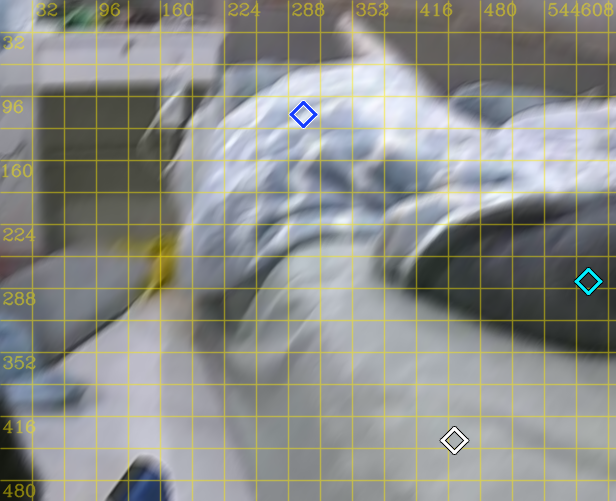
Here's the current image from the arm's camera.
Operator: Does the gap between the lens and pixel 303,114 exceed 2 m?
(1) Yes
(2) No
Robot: 2
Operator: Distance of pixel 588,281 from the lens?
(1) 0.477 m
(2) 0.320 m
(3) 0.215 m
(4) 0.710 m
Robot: 1
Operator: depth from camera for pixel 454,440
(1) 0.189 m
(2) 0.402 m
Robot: 2
